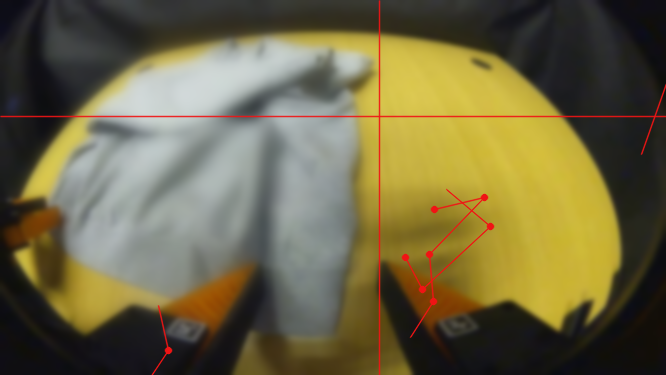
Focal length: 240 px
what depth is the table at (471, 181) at Roughly 20.8 centimetres
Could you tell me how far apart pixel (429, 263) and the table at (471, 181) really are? Roughly 10.7 centimetres
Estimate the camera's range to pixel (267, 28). Roughly 46.7 centimetres
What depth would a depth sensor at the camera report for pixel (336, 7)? Roughly 41.7 centimetres
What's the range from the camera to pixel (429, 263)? Roughly 16.3 centimetres
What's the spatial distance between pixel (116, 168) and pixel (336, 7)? Roughly 59.6 centimetres
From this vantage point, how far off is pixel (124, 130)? Roughly 22.0 centimetres
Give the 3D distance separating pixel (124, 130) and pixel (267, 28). Roughly 47.4 centimetres
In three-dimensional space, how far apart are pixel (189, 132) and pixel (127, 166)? Roughly 9.4 centimetres
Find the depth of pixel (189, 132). Roughly 22.7 centimetres
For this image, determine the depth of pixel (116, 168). Roughly 18.9 centimetres
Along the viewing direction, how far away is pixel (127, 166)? Roughly 19.5 centimetres
